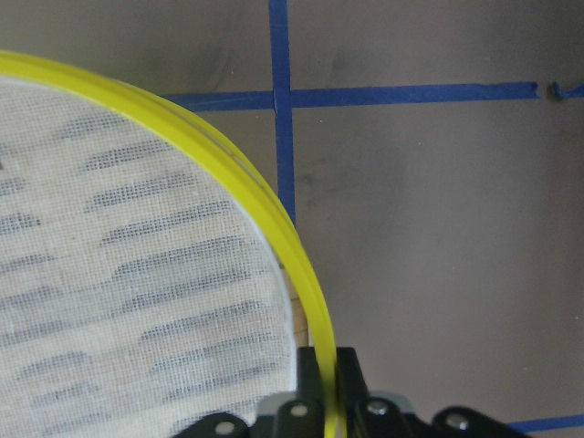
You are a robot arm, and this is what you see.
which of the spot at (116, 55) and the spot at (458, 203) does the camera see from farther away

spot at (458, 203)

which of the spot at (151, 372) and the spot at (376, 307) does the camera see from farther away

spot at (376, 307)

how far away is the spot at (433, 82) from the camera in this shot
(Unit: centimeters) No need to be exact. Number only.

25

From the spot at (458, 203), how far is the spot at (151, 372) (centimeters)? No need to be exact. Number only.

20

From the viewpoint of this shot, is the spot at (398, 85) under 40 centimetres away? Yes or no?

Yes

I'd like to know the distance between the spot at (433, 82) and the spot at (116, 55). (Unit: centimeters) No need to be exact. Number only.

18

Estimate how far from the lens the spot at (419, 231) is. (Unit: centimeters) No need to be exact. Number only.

27

